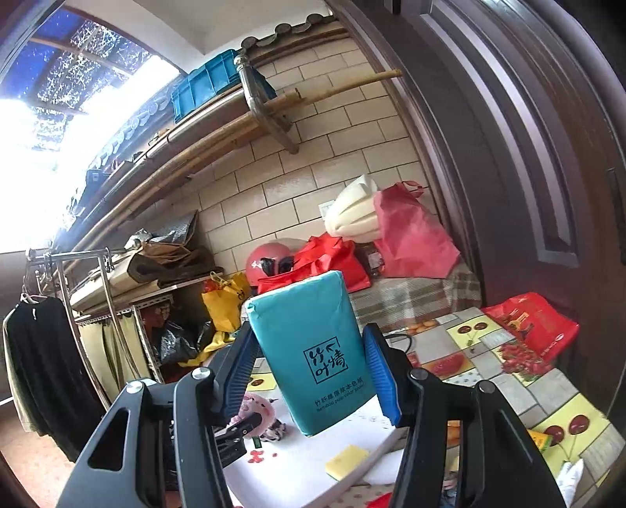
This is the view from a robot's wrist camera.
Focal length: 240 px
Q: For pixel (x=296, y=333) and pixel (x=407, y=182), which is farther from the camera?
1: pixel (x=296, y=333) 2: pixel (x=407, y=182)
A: 2
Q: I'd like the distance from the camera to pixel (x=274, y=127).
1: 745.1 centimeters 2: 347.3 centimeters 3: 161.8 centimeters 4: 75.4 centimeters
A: 4
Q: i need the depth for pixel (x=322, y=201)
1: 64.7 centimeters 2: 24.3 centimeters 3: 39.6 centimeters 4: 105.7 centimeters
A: 4
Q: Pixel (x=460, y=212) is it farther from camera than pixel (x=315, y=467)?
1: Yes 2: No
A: 1
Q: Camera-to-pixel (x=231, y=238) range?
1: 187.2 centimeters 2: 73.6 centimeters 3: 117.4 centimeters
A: 3
